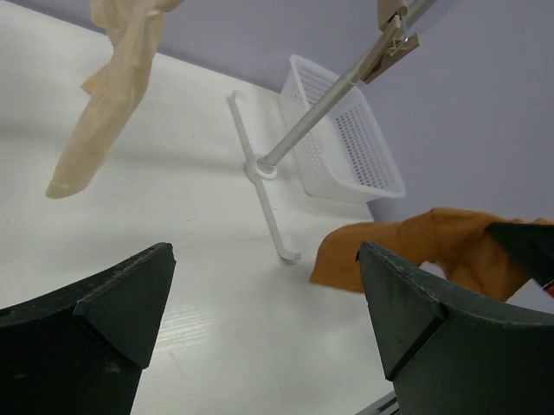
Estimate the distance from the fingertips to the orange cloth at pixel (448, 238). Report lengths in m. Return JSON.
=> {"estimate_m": 0.288}
